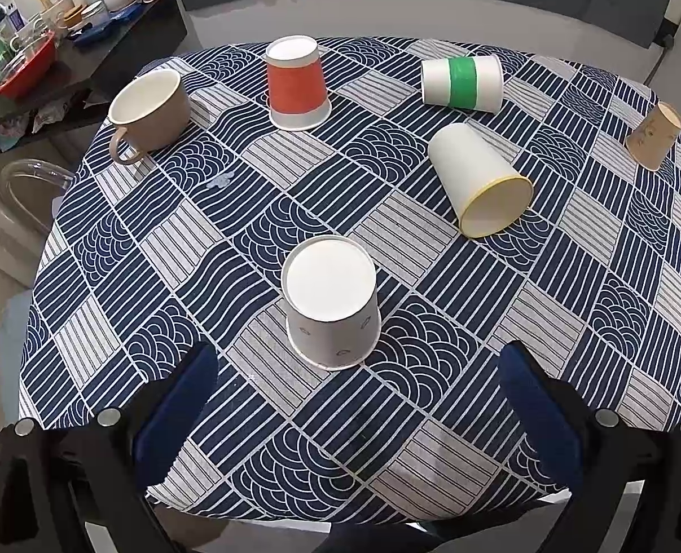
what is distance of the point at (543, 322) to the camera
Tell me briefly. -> Somewhere near 0.268m.
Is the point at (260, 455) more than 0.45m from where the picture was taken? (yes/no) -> no
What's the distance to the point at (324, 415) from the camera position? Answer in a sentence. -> That's 0.251m.
